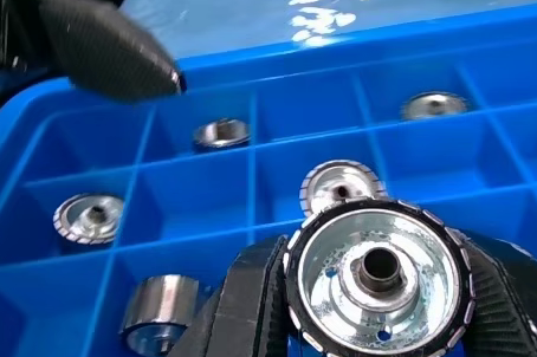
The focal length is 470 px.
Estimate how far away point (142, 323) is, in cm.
15.8
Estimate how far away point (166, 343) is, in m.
0.164
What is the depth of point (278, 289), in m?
0.081
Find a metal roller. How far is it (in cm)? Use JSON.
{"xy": [381, 293], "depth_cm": 8.1}
